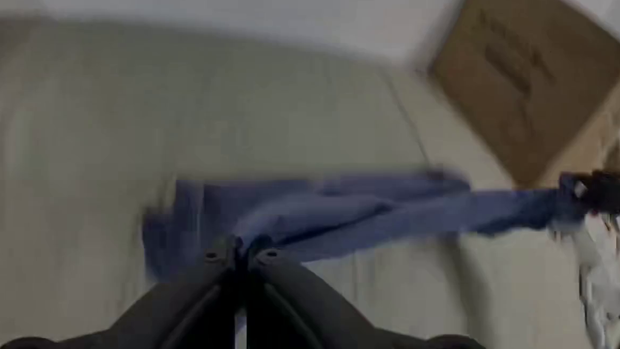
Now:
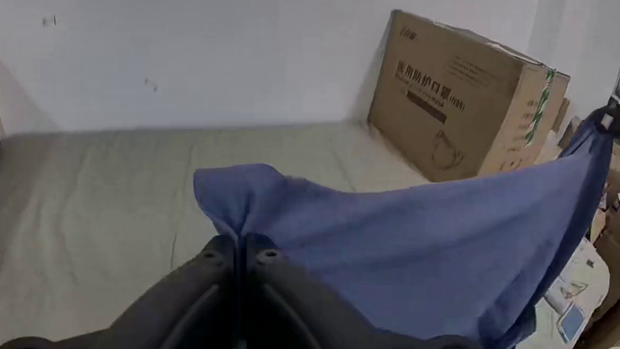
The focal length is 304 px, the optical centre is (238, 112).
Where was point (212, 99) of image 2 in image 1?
[250, 0]
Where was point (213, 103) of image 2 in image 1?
[251, 5]
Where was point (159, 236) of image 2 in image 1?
[143, 162]
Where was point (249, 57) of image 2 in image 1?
out of view
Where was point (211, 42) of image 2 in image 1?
out of view
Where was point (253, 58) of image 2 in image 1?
out of view
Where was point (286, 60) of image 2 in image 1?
out of view
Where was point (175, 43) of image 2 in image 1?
out of view
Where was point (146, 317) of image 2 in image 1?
on the gripper
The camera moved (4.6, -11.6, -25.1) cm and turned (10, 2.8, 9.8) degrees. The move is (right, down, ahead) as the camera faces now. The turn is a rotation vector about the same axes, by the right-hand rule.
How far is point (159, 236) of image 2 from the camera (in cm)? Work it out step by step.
In image 1: (143, 162)
Lens distortion: too large to triangulate
Depth ≈ 64.1 cm
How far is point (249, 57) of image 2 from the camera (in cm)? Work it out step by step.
In image 1: out of view, so can't triangulate
Depth ≈ 103.9 cm
